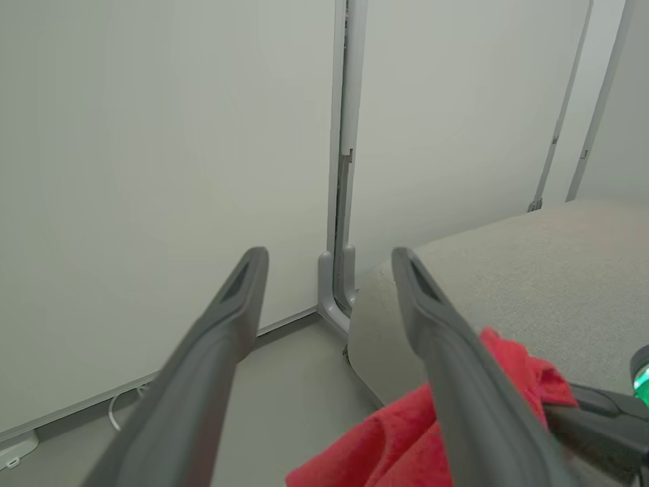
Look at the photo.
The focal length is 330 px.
Query: What's the spatial distance between point x=314, y=216 and point x=562, y=17? (in inches) Tell me briefly.
Result: Somewhere around 42.3 inches.
Query: Is point x=495, y=176 set back farther from the camera than point x=370, y=156? Write 1 for yes and 0 for no.
Result: 1
Query: Quick one: depth of point x=633, y=178? (in inches) Tell me briefly.
Result: Around 42.1 inches.
